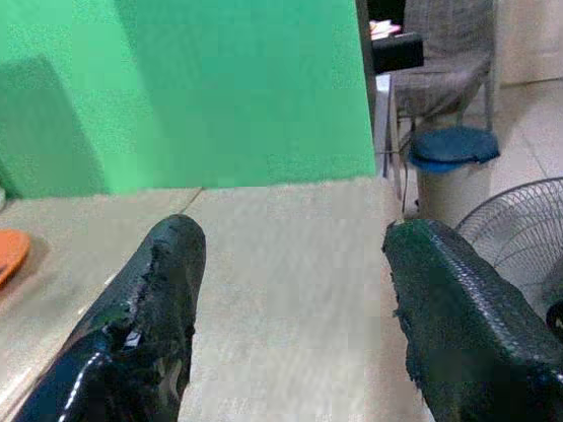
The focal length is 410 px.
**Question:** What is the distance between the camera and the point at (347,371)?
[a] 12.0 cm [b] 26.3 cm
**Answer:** [b] 26.3 cm

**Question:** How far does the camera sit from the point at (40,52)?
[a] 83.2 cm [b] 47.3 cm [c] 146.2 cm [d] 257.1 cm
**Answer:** [b] 47.3 cm

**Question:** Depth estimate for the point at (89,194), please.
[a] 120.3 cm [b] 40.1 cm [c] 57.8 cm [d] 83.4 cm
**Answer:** [c] 57.8 cm

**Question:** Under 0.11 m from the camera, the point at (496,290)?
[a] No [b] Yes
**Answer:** [b] Yes

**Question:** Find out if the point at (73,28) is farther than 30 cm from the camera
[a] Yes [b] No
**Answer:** [a] Yes

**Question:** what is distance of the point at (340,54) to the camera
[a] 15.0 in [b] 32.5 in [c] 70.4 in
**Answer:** [a] 15.0 in

